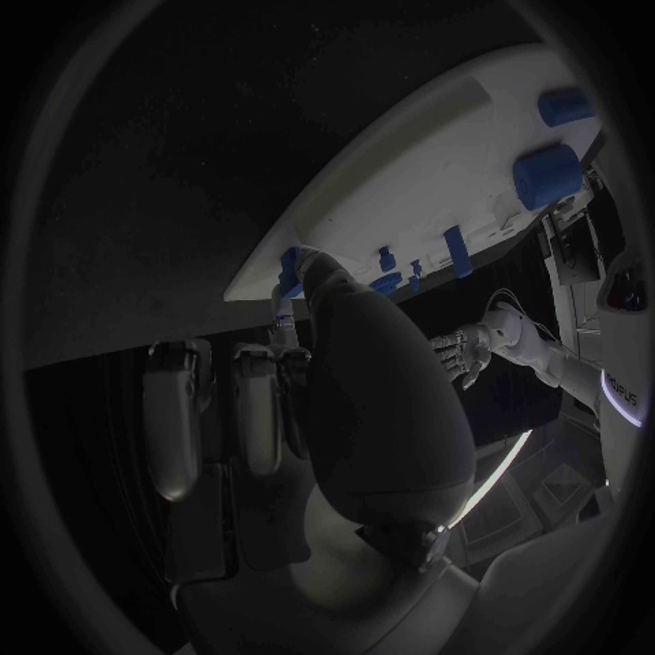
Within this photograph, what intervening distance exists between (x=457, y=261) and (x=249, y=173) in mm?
168

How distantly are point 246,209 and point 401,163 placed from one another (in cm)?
8.2

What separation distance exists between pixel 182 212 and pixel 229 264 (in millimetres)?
62

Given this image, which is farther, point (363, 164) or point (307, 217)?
point (307, 217)

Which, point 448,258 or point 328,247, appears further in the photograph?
point 448,258

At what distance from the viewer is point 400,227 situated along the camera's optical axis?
0.113m

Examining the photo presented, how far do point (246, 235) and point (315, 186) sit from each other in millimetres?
54

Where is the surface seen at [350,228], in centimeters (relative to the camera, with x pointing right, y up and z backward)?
(1.6, 4.6, -10.1)

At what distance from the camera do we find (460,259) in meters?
0.132

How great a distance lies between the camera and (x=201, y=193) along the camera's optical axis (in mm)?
67

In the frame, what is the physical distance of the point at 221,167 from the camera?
0.201 ft

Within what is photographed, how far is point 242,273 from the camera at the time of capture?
14.1cm

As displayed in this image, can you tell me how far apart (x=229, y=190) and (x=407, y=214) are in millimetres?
102

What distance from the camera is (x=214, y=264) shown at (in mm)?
122

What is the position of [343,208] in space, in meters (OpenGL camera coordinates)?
(0.010, 0.047, -0.082)

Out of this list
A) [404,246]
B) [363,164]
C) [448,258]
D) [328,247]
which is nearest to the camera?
[363,164]

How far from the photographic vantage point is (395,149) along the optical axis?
0.198 feet

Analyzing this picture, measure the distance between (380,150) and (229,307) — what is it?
0.210m

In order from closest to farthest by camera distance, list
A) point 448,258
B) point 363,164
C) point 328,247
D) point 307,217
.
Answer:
point 363,164
point 307,217
point 328,247
point 448,258

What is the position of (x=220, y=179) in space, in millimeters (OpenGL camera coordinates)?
(-48, 55, -66)

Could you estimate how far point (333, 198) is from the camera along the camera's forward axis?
0.267 ft

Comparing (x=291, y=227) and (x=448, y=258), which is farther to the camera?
(x=448, y=258)

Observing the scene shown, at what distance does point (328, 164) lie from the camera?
79 mm
